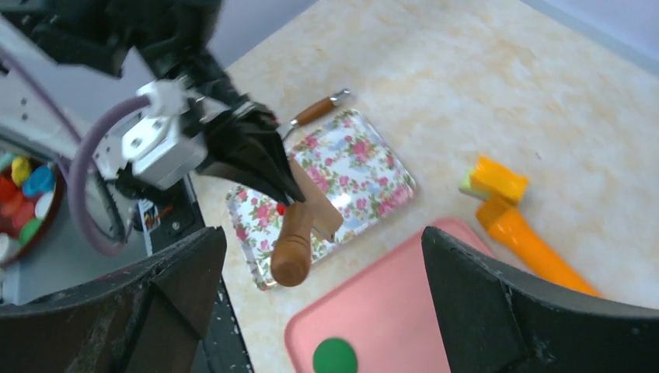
- Am I, at my fingertips, closer than 0.32 m to the floral tray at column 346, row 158? Reply YES or NO.
- NO
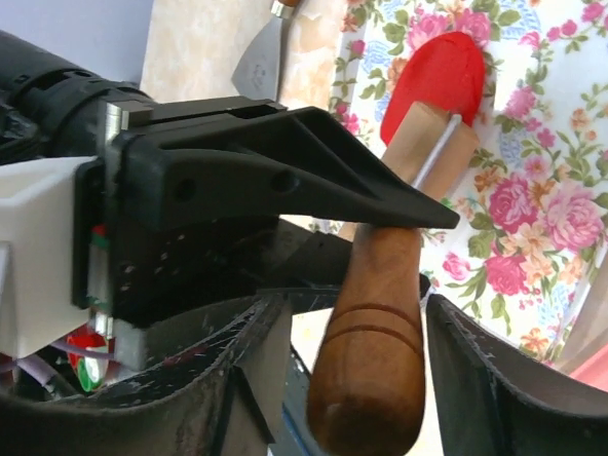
- Am I, at my fingertips, closer than 0.03 m to the rolling pin at column 366, row 392? Reply YES or NO.
- NO
